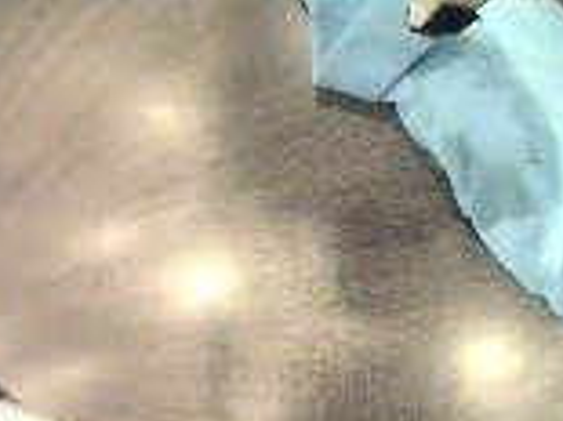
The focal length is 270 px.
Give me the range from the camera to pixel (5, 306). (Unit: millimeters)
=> 291 mm
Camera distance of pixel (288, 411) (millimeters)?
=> 163 mm
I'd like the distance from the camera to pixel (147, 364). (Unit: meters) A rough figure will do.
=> 0.20 m
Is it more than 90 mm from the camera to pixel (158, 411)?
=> yes
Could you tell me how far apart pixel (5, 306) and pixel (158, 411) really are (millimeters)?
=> 372 mm
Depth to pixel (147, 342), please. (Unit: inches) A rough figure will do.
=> 8 in
